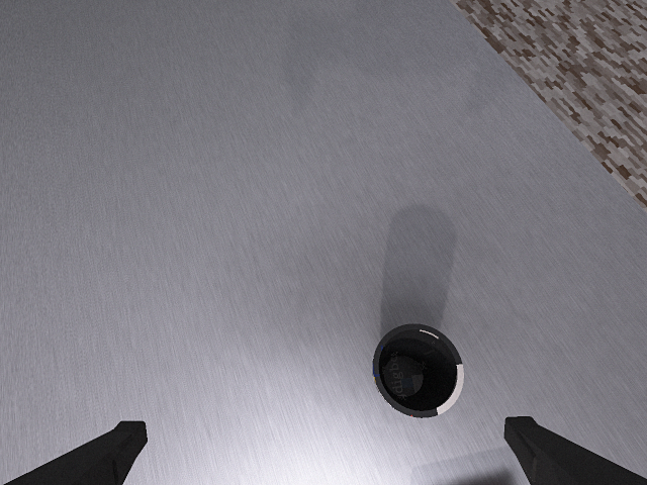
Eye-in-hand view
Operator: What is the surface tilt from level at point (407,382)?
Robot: 0 degrees
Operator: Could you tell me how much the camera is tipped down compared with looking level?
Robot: 66 degrees
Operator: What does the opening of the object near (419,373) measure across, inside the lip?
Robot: 4 cm
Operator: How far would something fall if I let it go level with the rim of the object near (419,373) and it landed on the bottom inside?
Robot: 6 cm
